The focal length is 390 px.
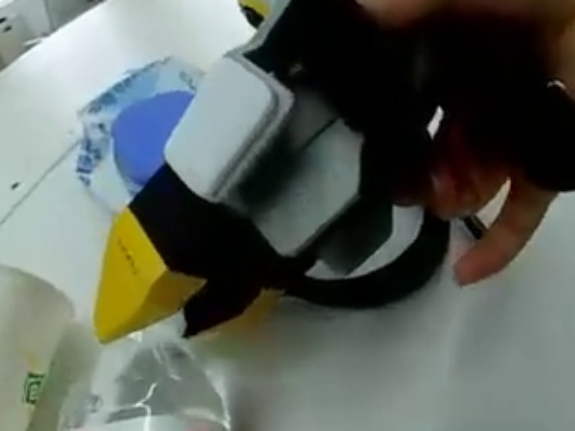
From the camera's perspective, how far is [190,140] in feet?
0.287

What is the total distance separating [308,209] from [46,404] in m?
0.163

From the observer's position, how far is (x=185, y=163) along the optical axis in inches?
3.46

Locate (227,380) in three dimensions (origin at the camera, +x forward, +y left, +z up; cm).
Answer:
(15.4, 2.3, -6.9)

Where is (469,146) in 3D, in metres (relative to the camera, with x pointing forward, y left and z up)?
(0.113, -0.059, 0.024)

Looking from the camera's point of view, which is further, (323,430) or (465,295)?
(465,295)

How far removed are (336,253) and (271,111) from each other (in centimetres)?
6.3

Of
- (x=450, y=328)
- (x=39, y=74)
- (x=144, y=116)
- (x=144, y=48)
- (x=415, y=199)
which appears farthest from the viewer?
(x=39, y=74)

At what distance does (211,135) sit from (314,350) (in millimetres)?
109

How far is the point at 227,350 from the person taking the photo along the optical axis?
0.164 metres

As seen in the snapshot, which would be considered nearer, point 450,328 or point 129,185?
point 450,328

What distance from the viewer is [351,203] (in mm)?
94

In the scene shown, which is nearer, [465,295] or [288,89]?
[288,89]

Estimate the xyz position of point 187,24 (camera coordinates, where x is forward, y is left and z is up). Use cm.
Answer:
(51.4, 12.3, 28.4)

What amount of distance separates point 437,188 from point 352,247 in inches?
1.41

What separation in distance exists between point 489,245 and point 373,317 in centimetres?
6.9

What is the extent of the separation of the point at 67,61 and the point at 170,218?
0.627 m

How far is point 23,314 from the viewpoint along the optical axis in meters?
0.131

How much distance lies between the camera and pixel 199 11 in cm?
55.2

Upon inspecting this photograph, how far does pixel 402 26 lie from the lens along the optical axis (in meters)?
0.084

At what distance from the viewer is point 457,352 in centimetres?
15.1

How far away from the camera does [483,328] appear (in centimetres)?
15.6

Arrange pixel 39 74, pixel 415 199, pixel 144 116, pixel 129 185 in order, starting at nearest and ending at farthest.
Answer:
1. pixel 415 199
2. pixel 129 185
3. pixel 144 116
4. pixel 39 74
